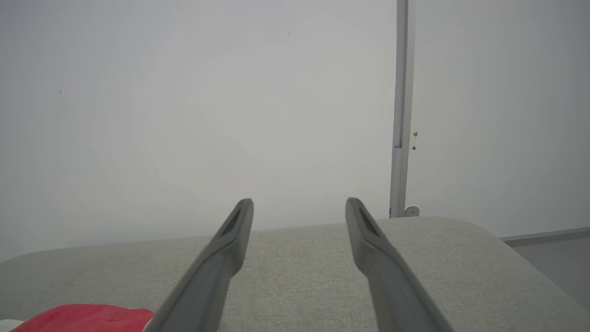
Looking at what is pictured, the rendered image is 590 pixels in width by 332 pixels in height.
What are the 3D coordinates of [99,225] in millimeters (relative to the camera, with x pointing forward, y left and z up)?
(592, 516, -160)

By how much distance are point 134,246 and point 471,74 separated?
852mm

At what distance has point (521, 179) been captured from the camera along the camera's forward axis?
2.050 ft

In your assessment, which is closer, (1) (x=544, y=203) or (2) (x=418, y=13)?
(2) (x=418, y=13)

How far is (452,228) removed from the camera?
0.427 metres

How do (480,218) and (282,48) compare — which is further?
(480,218)

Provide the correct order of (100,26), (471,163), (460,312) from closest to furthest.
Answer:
(460,312) → (100,26) → (471,163)

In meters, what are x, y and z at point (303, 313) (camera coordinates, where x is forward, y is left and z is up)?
(0.277, -0.011, -0.181)

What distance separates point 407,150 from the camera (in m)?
0.572

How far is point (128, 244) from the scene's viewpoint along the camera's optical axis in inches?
18.81

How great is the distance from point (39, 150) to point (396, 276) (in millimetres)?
795

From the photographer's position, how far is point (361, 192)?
59.6 centimetres

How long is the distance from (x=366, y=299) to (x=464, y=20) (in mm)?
614

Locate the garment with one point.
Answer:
(83,318)

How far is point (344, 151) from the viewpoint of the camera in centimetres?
55.9

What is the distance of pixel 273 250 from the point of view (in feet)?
1.305

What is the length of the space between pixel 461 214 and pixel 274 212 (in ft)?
1.763

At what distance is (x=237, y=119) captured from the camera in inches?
20.55
